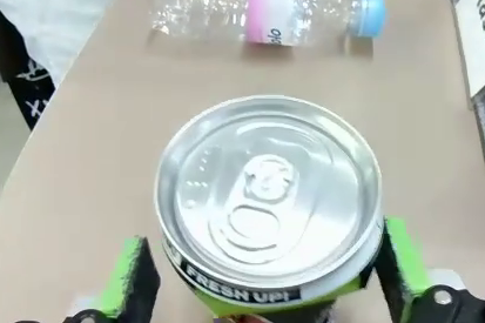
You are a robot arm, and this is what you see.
Please work out how wide the silver-ended can is. -> About 0.053 metres, judging by the image.
